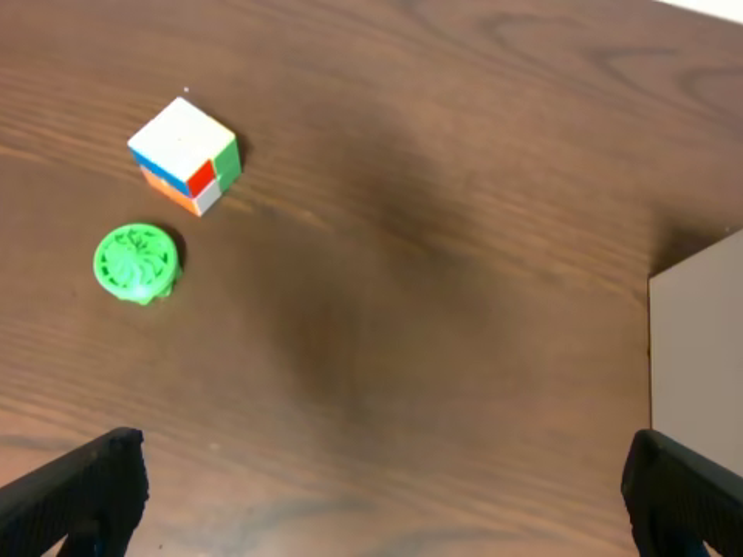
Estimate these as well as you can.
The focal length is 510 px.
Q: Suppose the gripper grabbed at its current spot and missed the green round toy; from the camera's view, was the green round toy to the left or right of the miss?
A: left
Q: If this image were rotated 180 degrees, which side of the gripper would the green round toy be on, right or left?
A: right
